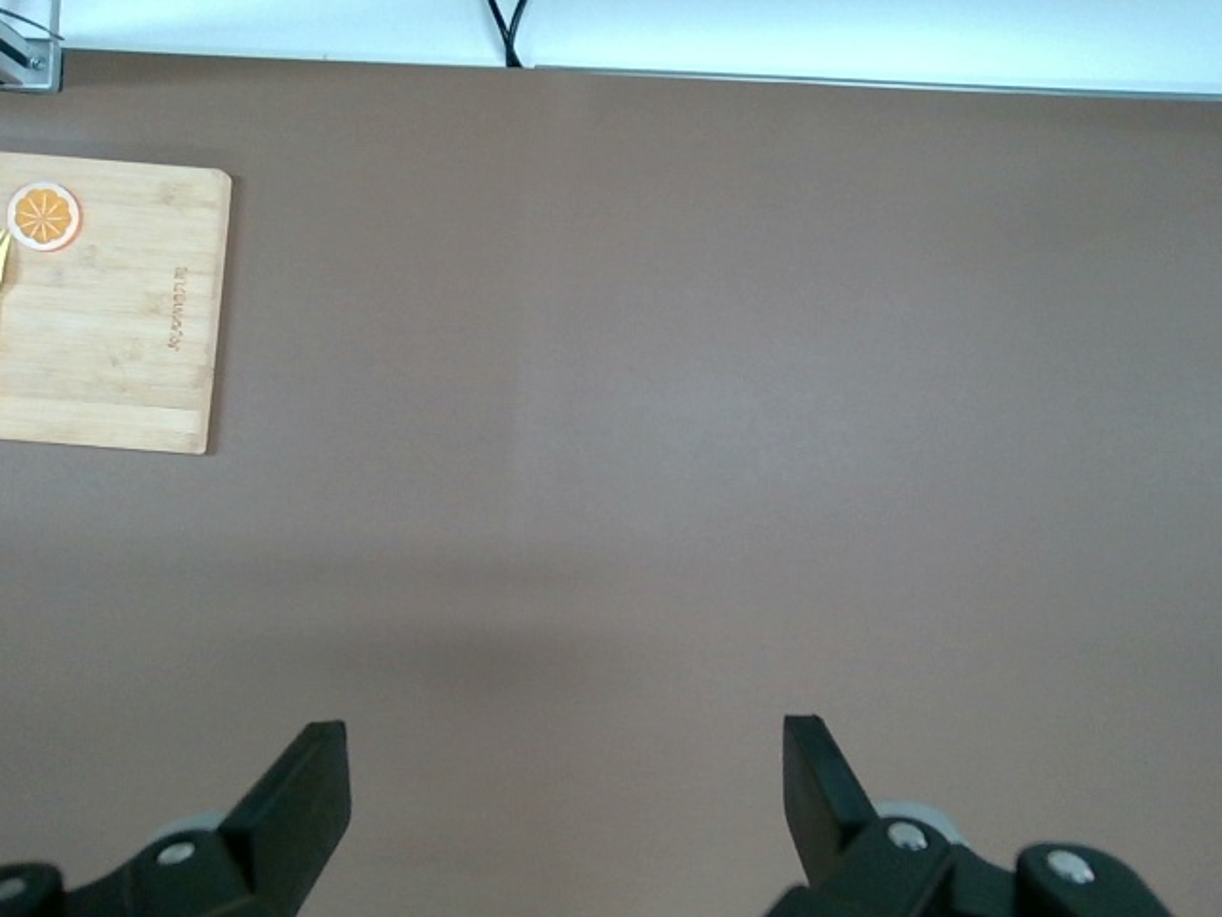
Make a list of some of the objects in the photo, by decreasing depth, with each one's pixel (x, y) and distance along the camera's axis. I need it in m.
1. orange slice: [44, 216]; 0.615 m
2. wooden cutting board: [107, 337]; 0.612 m

